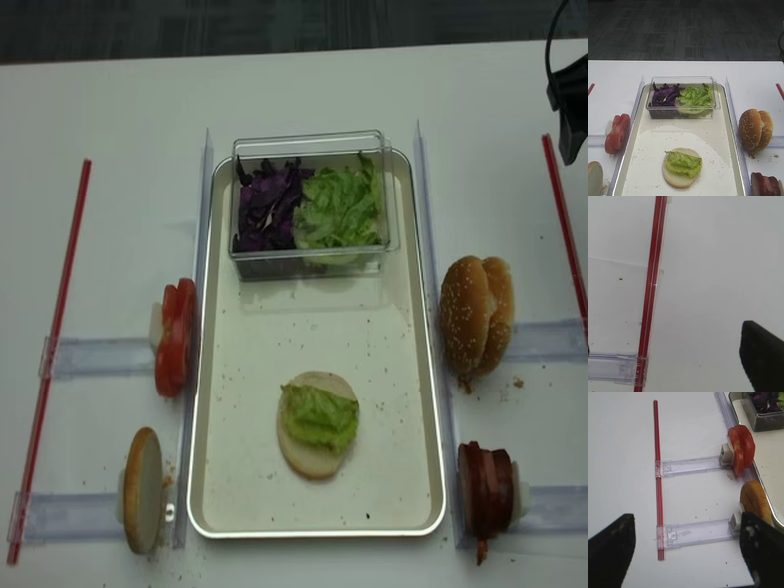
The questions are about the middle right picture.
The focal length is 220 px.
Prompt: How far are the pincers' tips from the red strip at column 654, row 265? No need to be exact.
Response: 12 cm

